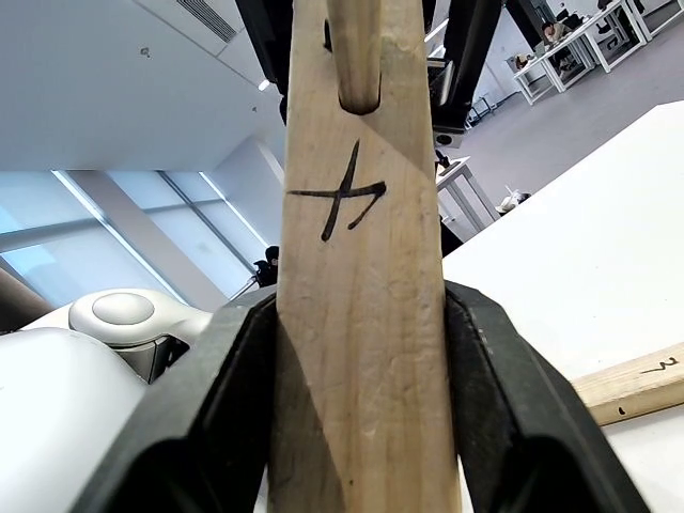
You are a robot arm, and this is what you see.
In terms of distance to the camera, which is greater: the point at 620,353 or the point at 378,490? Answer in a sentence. I'd go with the point at 620,353.
